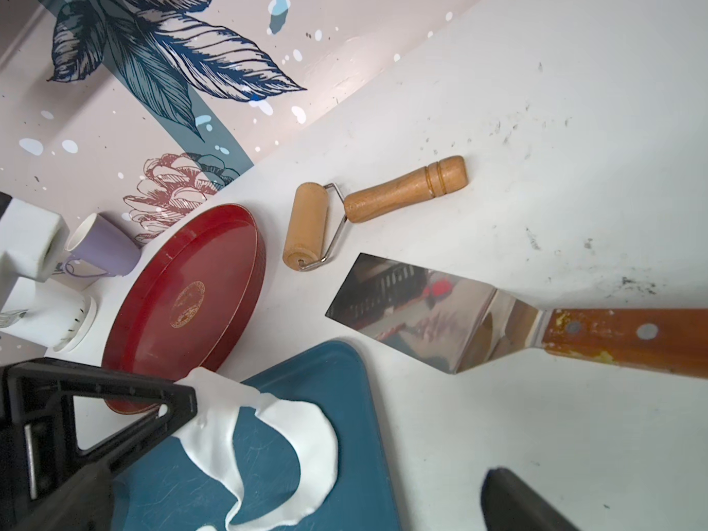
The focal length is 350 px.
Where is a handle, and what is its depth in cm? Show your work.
Pixel: (439, 179)
Edges: (346, 212), (465, 169)
Apparent span = √((465 − 346)² + (212 − 169)²) = 127 px
Real span ≈ 11.3 cm
Depth = focal length × real span / apparent span = 350 × 11.3 / 127 = 31.1 cm
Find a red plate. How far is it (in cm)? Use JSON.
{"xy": [188, 305], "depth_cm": 49.2}
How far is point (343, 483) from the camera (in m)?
0.244
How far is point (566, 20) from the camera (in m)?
0.348
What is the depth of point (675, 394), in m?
0.176
